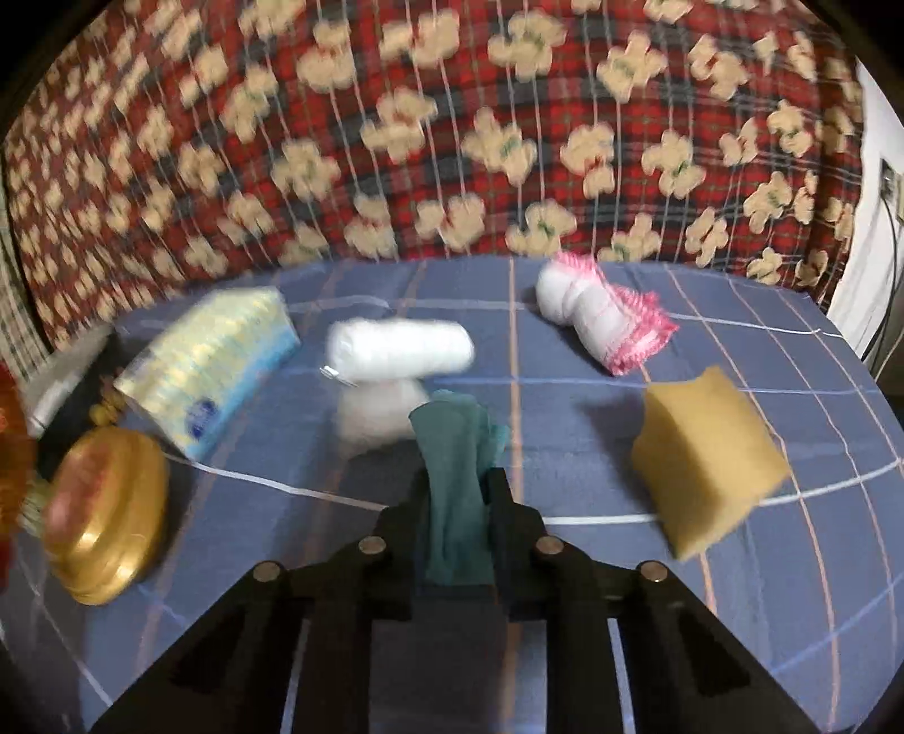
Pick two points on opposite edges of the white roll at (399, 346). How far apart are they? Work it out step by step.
Real span ≈ 3.4 cm
Edge pixels: (396, 318), (403, 378)
Span in pixels = √((403 - 396)² + (378 - 318)²) = 60 px
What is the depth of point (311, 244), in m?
0.36
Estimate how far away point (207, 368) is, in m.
0.18
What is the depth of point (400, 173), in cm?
30.1
